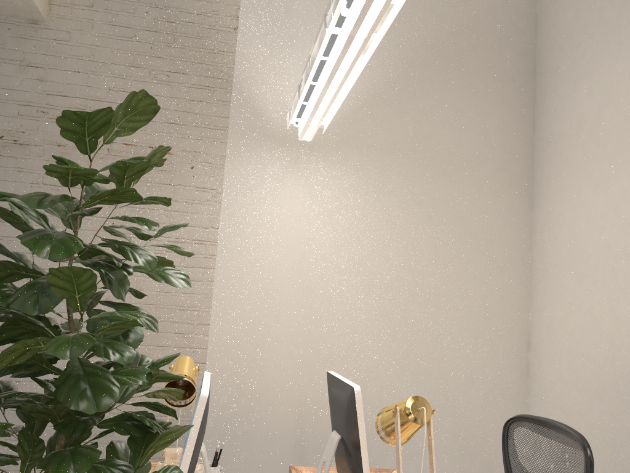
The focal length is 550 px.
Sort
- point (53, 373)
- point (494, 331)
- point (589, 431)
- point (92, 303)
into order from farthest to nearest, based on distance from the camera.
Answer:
point (494, 331)
point (589, 431)
point (92, 303)
point (53, 373)

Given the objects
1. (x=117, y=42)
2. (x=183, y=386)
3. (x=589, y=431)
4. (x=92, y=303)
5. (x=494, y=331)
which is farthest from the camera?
(x=494, y=331)

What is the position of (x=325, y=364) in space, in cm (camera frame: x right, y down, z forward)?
(6, 70, 319)

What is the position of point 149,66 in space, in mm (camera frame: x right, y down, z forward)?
(-968, -1042, 3196)

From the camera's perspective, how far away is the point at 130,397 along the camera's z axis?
3.04 feet

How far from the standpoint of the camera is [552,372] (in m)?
3.16

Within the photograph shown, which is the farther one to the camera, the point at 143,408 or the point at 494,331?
the point at 494,331

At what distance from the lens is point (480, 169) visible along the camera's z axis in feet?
11.5

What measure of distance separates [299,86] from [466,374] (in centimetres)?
199

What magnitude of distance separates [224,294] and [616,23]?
2.59 m

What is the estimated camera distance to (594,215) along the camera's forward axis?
116 inches

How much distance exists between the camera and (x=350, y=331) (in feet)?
10.6

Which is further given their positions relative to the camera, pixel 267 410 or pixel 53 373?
pixel 267 410

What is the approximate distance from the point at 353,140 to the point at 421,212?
2.01 ft

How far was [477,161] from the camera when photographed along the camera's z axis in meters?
3.50

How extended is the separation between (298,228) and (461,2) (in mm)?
1882

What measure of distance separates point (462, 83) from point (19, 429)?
3291 millimetres

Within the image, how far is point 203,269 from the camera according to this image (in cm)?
312

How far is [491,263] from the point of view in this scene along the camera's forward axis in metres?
3.44

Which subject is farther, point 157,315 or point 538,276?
point 538,276

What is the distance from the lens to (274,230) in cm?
322

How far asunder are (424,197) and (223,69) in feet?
4.76

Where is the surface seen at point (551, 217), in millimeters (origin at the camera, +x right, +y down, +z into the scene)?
(1438, -169, 3317)
